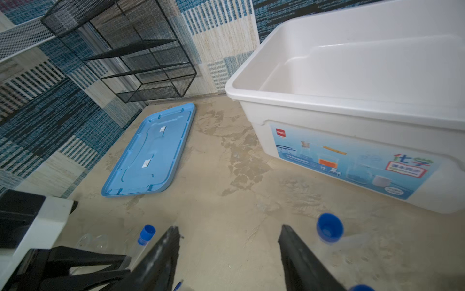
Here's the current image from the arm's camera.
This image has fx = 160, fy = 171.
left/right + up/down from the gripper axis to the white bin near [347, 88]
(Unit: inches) Right: 9.9 in, then up: 1.1 in.
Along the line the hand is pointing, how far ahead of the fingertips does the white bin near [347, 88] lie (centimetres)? About 29.1 cm.
